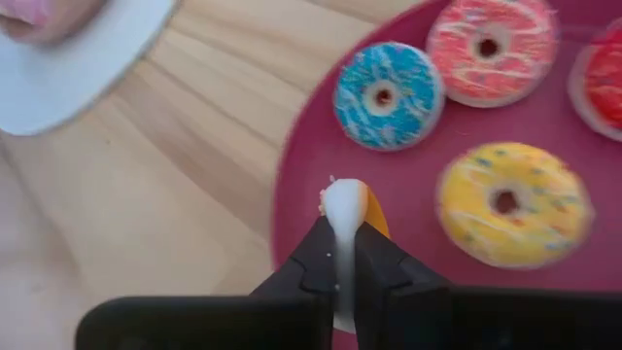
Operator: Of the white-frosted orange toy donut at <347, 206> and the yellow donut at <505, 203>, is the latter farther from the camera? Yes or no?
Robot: yes
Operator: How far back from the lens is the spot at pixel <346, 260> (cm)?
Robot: It's 8.9 cm away.
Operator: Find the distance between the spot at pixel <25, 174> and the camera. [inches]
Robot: It's 12.0 in away.
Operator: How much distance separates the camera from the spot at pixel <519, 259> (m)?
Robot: The spot at pixel <519, 259> sits about 0.110 m away.
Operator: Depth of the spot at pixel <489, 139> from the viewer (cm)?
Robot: Roughly 13.9 cm.
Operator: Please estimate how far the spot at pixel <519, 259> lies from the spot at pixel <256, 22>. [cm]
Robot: Estimated: 21.2 cm.
